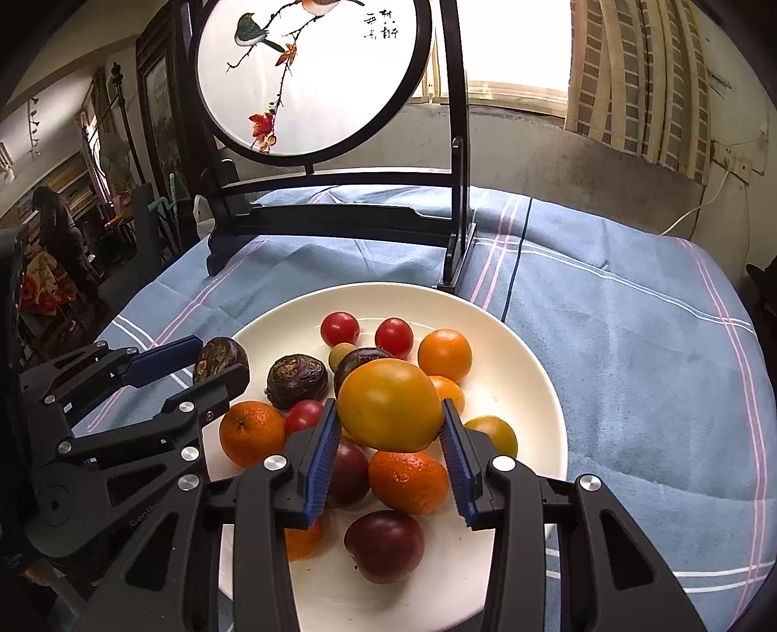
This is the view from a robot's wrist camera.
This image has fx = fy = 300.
Question: How much is the width of the yellow-orange tomato? In mm, please. Digits only.
Answer: 38

Question: From the camera, how far is the white plate? In mm, please. Digits only.
Answer: 173

